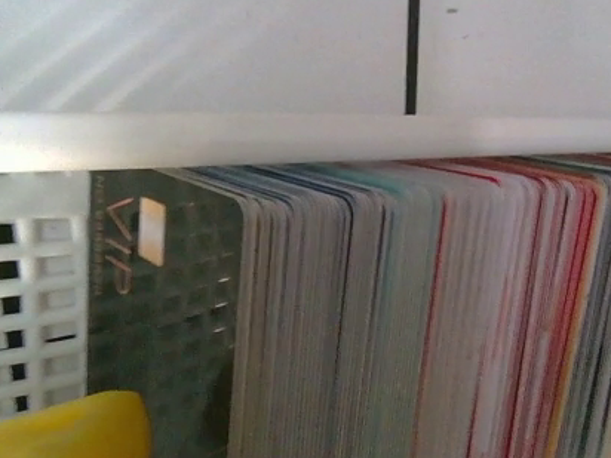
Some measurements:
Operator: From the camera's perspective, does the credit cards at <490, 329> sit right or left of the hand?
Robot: right
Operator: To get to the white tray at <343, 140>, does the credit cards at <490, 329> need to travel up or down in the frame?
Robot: up
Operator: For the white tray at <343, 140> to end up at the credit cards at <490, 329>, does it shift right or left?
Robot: right
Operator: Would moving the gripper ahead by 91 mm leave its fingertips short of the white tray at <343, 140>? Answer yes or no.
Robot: no
